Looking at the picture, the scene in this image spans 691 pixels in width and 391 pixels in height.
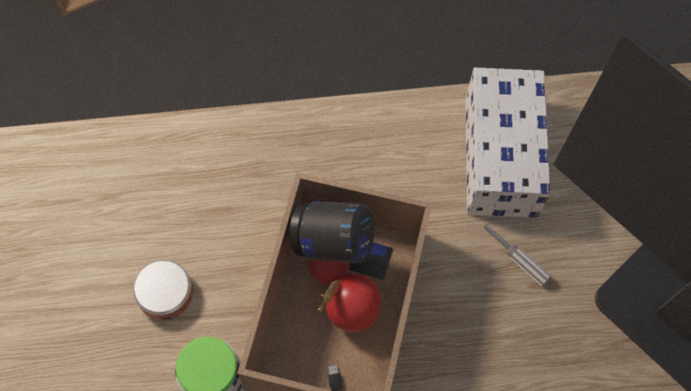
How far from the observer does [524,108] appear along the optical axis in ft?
4.455

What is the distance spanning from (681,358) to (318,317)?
534 millimetres

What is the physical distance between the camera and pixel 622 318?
4.320 feet

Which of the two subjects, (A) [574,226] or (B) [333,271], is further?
(A) [574,226]

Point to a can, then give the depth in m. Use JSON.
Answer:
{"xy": [163, 289], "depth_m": 1.298}

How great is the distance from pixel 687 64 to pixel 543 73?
299 mm

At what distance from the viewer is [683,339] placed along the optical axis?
130.6 cm

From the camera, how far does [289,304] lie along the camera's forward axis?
1326mm

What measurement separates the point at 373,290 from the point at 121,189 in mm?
440

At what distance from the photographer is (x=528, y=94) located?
4.489 ft

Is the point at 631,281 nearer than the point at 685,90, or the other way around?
the point at 685,90

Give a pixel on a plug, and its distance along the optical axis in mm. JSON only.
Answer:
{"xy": [334, 378], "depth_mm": 1275}

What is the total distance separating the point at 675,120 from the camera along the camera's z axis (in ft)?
3.387

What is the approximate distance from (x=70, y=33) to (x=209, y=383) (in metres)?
1.462

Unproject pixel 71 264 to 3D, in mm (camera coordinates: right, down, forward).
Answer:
(-416, 105, 1349)

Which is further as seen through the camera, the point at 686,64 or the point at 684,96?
the point at 686,64

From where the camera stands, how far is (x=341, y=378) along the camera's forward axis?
1.275m

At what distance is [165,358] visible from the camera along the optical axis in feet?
4.245

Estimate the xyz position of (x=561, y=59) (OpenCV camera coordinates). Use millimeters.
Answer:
(568, -358, 2332)
